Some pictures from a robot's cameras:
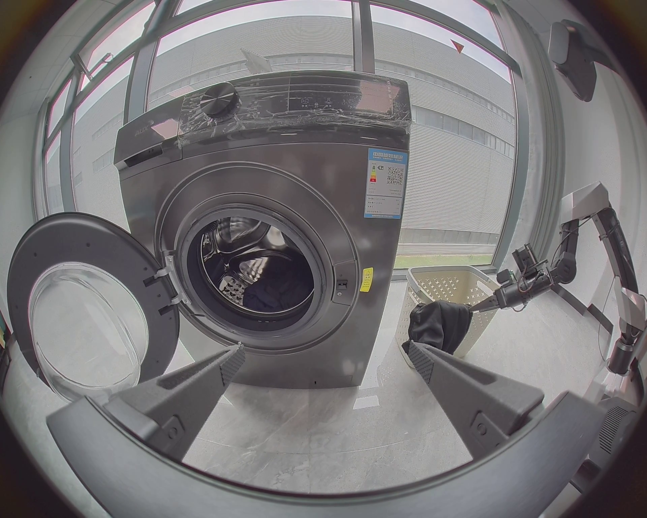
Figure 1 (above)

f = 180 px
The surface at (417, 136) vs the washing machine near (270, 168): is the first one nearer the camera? No.
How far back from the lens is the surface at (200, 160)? Close to 23 cm.
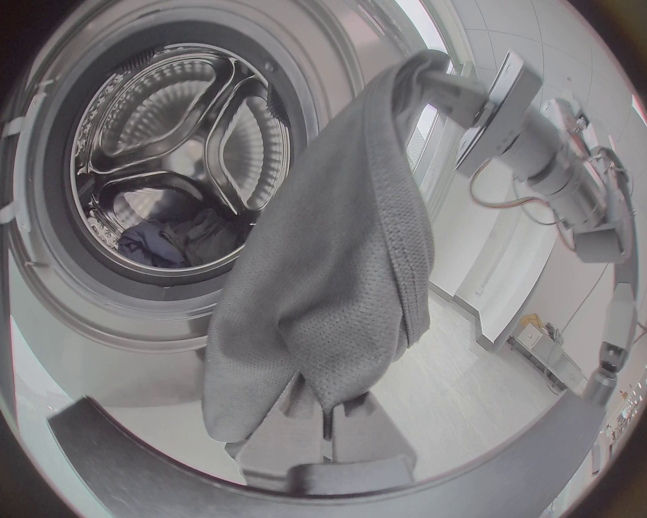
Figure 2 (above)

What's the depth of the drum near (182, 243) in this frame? Around 27 cm.
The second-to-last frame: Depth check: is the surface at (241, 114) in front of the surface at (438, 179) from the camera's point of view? Yes.
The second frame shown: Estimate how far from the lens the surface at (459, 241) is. Around 159 cm.
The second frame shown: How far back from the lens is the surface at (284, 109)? That's 16 cm.
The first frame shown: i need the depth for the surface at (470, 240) Roughly 122 cm.
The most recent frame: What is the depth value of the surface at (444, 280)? Roughly 171 cm.
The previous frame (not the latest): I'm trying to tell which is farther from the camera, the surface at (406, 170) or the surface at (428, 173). It's the surface at (428, 173).
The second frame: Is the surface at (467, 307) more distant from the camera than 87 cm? Yes.
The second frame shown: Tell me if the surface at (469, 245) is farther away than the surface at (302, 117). Yes.
